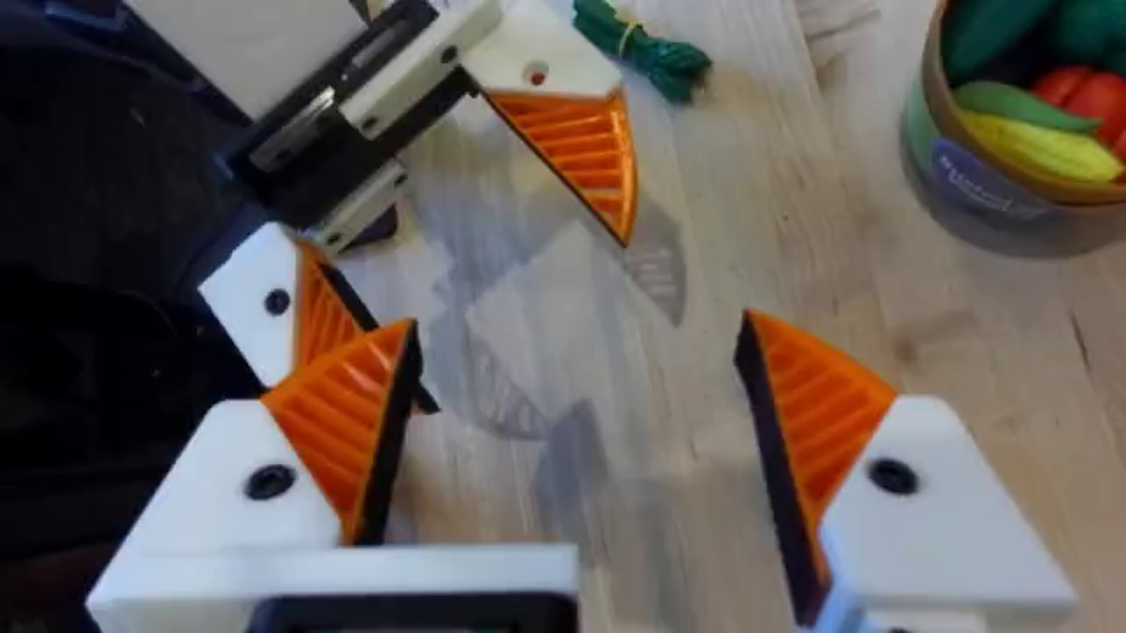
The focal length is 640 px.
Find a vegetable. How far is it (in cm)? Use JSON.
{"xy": [1058, 152], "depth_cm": 26.9}
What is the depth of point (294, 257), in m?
0.25
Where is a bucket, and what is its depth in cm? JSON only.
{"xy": [1033, 213], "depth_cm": 31.2}
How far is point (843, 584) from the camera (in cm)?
9.8
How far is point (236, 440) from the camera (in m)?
0.12
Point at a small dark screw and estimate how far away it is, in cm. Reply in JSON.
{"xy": [271, 480], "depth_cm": 11.8}
